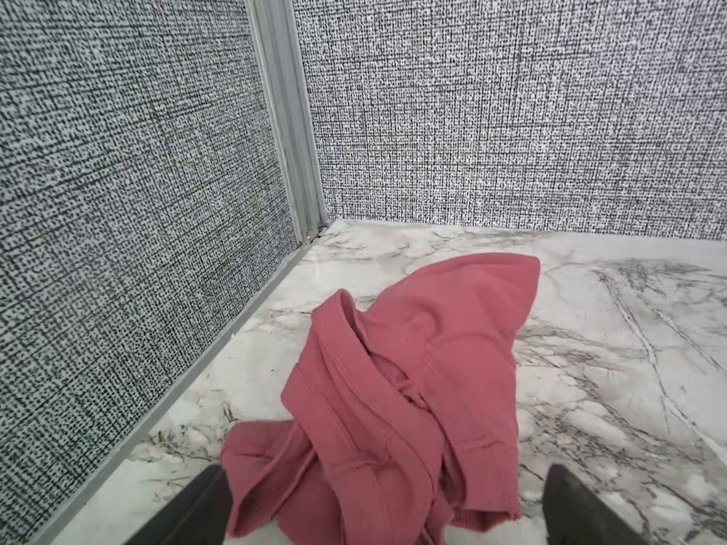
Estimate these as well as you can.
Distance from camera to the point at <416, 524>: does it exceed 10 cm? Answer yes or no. yes
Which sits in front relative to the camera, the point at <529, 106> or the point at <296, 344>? point at <296, 344>
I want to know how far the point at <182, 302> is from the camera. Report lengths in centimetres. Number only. 37.0
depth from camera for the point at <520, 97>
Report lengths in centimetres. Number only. 41.5
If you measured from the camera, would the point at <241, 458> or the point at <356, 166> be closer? point at <241, 458>
